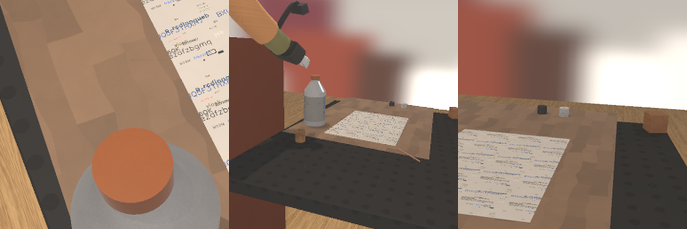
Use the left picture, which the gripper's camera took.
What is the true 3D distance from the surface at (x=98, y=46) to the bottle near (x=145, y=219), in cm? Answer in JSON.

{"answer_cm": 23.9}

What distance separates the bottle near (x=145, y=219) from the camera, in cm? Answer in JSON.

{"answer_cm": 19.4}

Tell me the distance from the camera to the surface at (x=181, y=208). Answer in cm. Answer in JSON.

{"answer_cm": 20.0}

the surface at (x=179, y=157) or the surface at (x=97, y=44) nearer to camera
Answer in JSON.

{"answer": "surface at (x=179, y=157)"}

